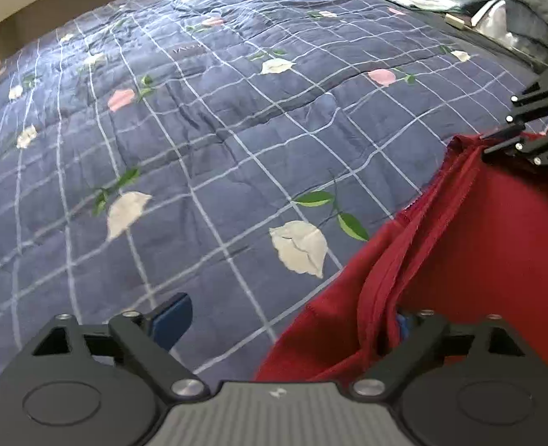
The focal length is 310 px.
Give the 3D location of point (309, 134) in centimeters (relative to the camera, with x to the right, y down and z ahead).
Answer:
(3.6, -9.2, 31.0)

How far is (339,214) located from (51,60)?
71.9cm

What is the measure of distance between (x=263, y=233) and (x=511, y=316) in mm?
212

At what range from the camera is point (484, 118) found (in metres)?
0.320

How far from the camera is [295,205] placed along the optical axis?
10.00 inches

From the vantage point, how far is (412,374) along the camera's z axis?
65 millimetres

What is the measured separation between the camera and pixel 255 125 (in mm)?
320

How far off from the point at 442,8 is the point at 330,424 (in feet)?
3.747

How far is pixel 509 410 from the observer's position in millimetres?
40

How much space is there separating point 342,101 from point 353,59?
10.8cm

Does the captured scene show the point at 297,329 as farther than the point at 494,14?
No

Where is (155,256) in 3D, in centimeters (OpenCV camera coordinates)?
(-9.3, 2.6, 23.1)

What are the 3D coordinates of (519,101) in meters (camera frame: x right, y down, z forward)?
(0.264, -0.132, 0.236)

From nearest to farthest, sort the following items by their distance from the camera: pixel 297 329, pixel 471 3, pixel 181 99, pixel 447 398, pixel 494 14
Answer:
pixel 447 398
pixel 297 329
pixel 181 99
pixel 494 14
pixel 471 3

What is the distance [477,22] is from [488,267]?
0.898 m

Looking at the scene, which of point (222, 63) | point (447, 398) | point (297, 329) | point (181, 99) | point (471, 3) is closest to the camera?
point (447, 398)

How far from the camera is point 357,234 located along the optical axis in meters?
0.238

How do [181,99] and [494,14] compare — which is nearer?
[181,99]

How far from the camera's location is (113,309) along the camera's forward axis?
0.205 metres

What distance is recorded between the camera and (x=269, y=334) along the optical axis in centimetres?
19.8

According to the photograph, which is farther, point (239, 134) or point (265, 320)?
point (239, 134)

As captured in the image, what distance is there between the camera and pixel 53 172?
0.946ft

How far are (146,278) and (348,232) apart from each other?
162mm
